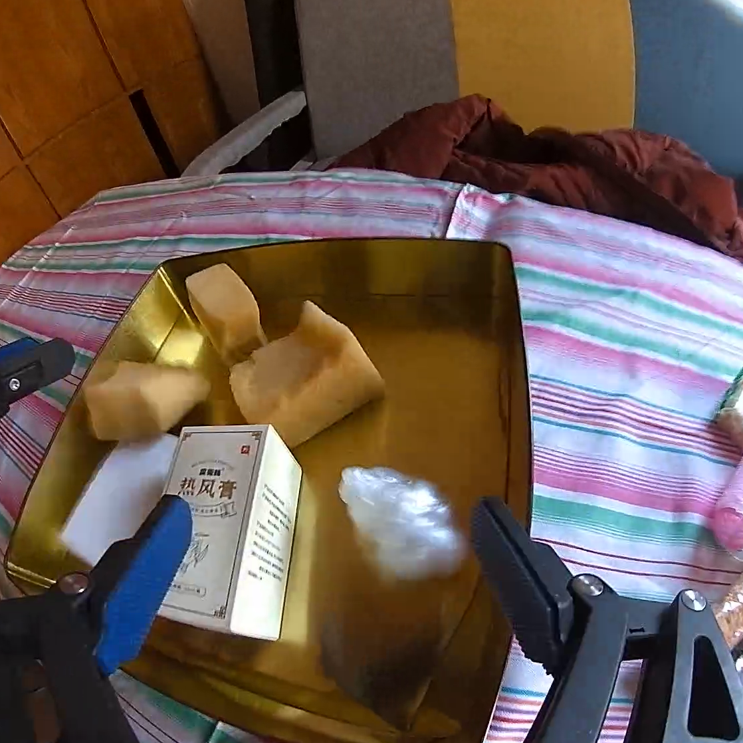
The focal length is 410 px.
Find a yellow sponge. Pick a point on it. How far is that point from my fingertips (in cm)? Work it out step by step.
Where the fingertips would meet: pixel (333, 500), depth ≈ 12.9 cm
Yellow sponge: pixel (304, 381), depth ≈ 21.4 cm
Ahead = object depth - fingertip depth = 21.4 - 12.9 = 8.5 cm
Right of the fingertips ≈ -1.5 cm
Down from the fingertips ≈ -3.9 cm
Straight-line distance = √(ahead² + right² + down²) = √(8.5² + (-1.5)² + (-3.9)²) = 9.5 cm
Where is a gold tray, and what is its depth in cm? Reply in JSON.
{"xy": [432, 310], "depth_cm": 27.9}
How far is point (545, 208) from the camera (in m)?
0.335
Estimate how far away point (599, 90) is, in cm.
50.7
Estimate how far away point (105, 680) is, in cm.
5.0
